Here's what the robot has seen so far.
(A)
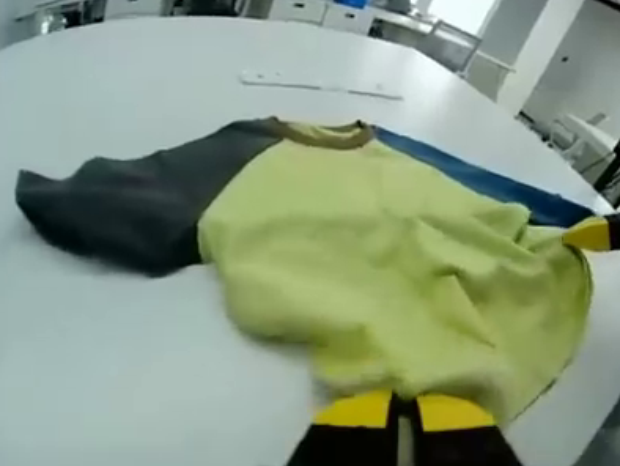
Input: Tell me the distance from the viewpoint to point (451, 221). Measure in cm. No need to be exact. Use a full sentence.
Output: The estimated depth of point (451, 221) from the camera is 27 centimetres.
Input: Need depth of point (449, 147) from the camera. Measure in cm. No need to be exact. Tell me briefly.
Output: The depth at point (449, 147) is 46 centimetres.
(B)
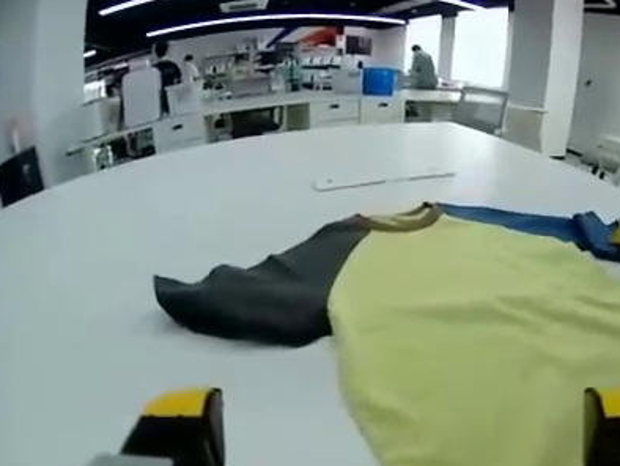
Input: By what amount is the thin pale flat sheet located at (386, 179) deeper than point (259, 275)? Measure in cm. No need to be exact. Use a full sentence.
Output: Seen from the camera, the thin pale flat sheet located at (386, 179) lies further off than point (259, 275) by about 28 centimetres.
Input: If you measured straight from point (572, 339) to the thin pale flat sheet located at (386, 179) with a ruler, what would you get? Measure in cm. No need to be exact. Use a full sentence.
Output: Going straight from point (572, 339) to the thin pale flat sheet located at (386, 179) covers 46 centimetres.
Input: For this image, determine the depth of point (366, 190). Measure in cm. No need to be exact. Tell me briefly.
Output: The camera is separated from point (366, 190) by 57 centimetres.
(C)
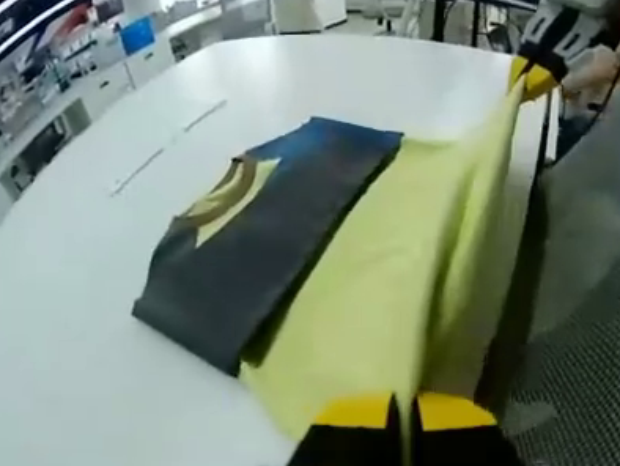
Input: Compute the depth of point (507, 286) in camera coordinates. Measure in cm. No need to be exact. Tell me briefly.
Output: Point (507, 286) appears at a camera distance of 23 centimetres.
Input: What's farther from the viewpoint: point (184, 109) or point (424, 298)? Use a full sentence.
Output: Of point (184, 109) and point (424, 298), the camera is farther from point (184, 109).
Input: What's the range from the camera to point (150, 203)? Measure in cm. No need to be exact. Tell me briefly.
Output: The range from the camera to point (150, 203) is 44 centimetres.
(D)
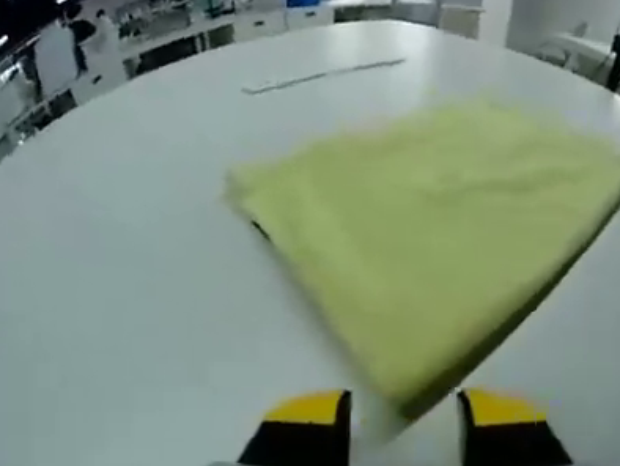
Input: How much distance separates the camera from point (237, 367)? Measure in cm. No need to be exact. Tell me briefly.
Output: Point (237, 367) sits 16 centimetres from the camera.
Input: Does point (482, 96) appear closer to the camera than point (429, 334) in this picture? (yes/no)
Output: No.
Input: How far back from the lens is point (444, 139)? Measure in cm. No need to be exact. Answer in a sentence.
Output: The distance from the camera to point (444, 139) comes out to 30 centimetres.
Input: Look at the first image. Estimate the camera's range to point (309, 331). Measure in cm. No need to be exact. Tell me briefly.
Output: Point (309, 331) sits 18 centimetres from the camera.
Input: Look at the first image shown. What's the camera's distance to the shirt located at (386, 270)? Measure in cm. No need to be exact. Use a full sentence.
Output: The shirt located at (386, 270) has a depth from the camera of 23 centimetres.
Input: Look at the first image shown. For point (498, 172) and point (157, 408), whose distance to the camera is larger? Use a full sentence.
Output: Of point (498, 172) and point (157, 408), the more distant from the viewpoint is point (498, 172).
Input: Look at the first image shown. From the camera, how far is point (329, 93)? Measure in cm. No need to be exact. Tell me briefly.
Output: The depth of point (329, 93) is 50 centimetres.
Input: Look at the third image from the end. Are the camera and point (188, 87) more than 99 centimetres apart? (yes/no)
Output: Yes.
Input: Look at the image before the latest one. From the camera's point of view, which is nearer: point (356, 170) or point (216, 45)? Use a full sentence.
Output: Of point (356, 170) and point (216, 45), the camera is closer to point (356, 170).
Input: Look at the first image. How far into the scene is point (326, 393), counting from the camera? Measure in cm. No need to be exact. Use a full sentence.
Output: The estimated depth of point (326, 393) from the camera is 17 centimetres.
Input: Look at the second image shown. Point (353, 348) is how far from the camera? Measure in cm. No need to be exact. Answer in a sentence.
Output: The distance from the camera to point (353, 348) comes out to 25 centimetres.
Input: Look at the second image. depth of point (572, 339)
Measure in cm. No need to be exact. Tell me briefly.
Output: The distance from the camera to point (572, 339) is 21 centimetres.
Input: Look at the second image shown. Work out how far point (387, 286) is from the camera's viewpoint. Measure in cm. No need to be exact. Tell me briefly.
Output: The distance from the camera to point (387, 286) is 32 centimetres.
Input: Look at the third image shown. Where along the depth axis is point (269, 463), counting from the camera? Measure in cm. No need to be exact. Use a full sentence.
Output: Relative to the camera, point (269, 463) sits at a depth of 19 centimetres.
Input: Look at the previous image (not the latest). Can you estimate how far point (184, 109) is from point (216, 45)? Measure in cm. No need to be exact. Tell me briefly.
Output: The Euclidean distance from point (216, 45) to point (184, 109) measures 65 centimetres.
